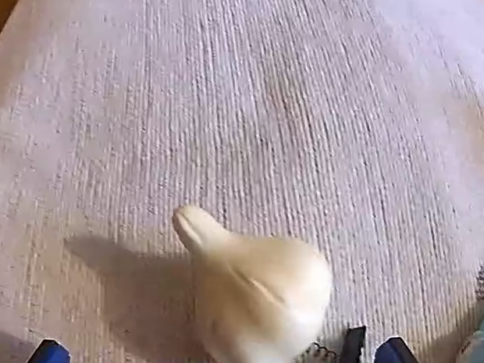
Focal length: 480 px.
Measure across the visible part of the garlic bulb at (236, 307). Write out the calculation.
True size: about 2.9 cm
Opposite edges: (219, 362), (259, 237)
Apparent size = sqrt((259 - 219)^2 + (362 - 237)^2) = 131 px
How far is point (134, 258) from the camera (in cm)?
14.2
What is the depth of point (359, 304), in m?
0.132
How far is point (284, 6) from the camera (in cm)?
18.3
